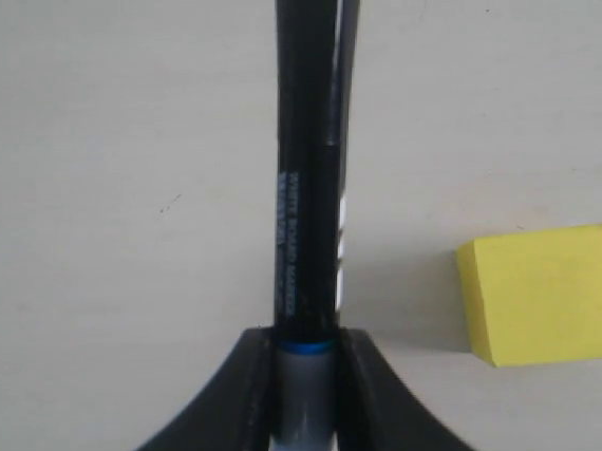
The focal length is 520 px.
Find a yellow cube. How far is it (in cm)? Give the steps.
Location: (546, 295)
Endpoints: (536, 231), (551, 362)
Size in pixels = sqrt((551 - 536)^2 + (362 - 231)^2) = 132 px
Actual size ≈ 6.1 cm
Distance = focal length * actual size / size in pixels = 520 * 6.1 / 132 = 24.0 cm
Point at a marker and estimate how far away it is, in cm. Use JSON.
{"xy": [308, 211], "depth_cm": 10.0}
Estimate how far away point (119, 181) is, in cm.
35.2
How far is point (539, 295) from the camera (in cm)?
24.5
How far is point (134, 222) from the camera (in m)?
0.346
